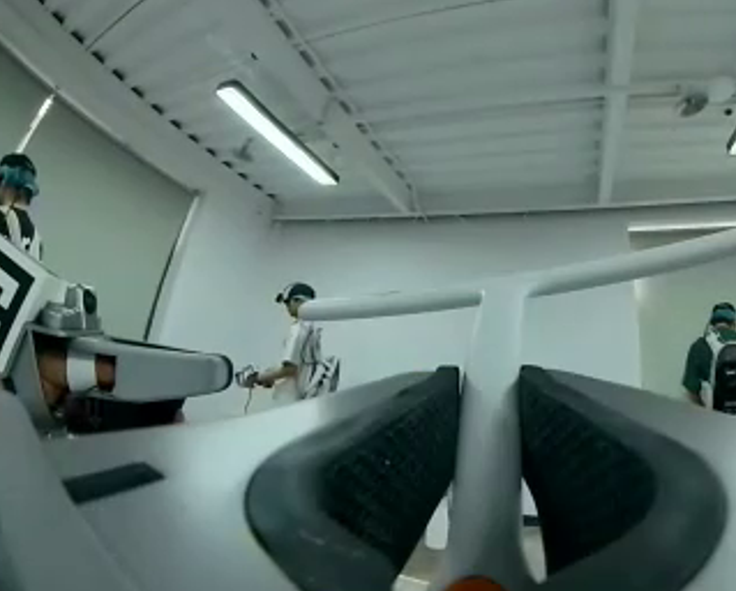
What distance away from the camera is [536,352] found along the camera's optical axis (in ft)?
9.088

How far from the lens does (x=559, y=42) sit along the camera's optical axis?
132.0 centimetres

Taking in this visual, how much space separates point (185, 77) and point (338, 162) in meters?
1.508

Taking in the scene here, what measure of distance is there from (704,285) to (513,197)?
6.491ft

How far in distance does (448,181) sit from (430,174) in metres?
0.202

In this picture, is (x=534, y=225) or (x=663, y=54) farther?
(x=534, y=225)

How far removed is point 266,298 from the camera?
14.386 feet

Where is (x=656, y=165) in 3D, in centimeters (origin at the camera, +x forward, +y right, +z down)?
(202.3, 230.6, -96.8)

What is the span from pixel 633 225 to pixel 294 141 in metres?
2.986

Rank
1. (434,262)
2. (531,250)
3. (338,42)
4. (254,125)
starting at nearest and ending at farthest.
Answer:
(338,42), (254,125), (531,250), (434,262)

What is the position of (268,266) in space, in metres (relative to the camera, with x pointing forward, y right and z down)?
(4.500, -1.228, -0.326)

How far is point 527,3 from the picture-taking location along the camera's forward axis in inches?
46.02

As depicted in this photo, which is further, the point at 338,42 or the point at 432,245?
the point at 432,245

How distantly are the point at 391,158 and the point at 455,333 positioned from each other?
5.532ft

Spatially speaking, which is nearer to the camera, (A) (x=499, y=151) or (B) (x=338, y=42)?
(B) (x=338, y=42)

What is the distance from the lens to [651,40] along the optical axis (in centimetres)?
106.6

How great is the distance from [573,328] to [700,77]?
219.3cm

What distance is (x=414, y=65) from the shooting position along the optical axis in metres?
1.815

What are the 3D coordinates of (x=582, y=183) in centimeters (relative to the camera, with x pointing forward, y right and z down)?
(258.5, 189.4, -94.8)

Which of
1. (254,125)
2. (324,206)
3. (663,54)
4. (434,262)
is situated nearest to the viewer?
(663,54)

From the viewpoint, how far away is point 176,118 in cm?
310.0

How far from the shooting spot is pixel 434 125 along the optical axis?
92.19 inches

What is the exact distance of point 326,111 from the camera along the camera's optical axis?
7.627 ft
